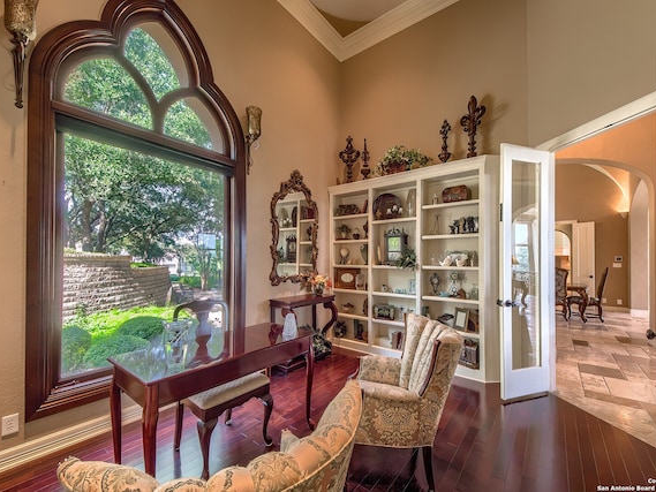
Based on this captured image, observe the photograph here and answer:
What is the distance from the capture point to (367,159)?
4.50 m

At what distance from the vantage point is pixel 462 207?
12.0 feet

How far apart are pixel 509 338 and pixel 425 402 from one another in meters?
1.62

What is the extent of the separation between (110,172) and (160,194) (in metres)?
0.43

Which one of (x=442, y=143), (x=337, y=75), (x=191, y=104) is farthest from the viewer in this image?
(x=337, y=75)

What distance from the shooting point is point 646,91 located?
2.01 meters

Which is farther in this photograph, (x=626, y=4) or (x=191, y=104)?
(x=191, y=104)

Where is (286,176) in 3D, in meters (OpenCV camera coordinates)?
(-0.55, -0.92, 3.86)

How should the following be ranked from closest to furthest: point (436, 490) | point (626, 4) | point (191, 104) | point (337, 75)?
point (436, 490), point (626, 4), point (191, 104), point (337, 75)

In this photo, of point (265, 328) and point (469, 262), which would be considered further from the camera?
point (469, 262)

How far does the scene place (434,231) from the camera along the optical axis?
3886 mm

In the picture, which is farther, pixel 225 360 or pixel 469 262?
pixel 469 262

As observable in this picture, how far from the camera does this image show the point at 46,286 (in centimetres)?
200

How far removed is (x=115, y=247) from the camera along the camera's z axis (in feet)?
8.05

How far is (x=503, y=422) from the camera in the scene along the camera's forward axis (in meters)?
2.46

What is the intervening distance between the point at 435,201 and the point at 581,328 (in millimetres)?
4623

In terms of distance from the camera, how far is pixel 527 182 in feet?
10.2

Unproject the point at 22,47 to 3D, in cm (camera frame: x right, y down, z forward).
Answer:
(-194, -126, 185)

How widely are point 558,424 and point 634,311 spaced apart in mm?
6980

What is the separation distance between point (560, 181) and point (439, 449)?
881cm

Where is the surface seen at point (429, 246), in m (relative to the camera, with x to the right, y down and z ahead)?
(1.35, 0.00, 3.89)

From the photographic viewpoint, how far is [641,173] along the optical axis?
507cm

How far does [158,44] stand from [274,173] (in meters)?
1.66
